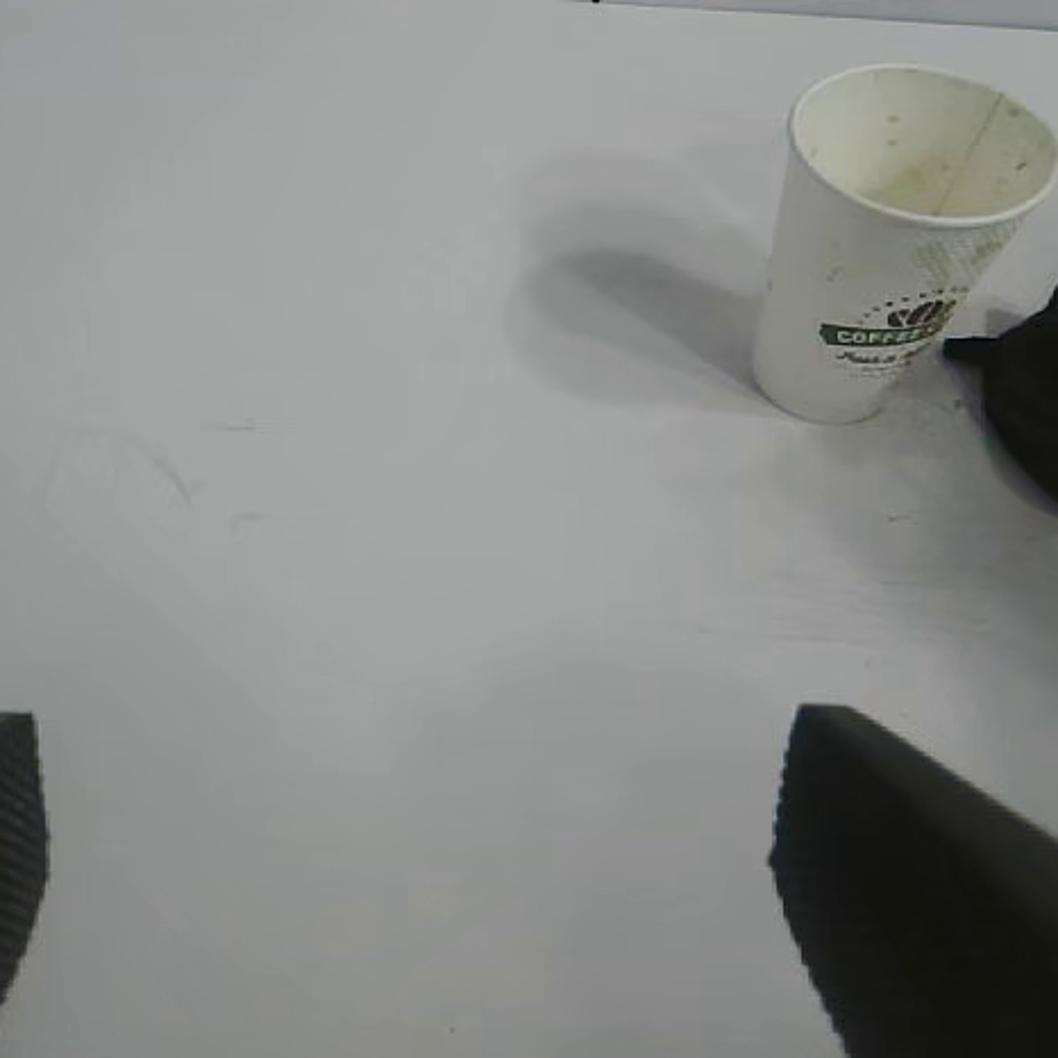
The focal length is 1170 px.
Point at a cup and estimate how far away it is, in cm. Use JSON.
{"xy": [916, 164], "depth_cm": 44.8}
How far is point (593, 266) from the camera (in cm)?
53.0
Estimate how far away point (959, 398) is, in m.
0.486
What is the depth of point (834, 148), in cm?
44.4
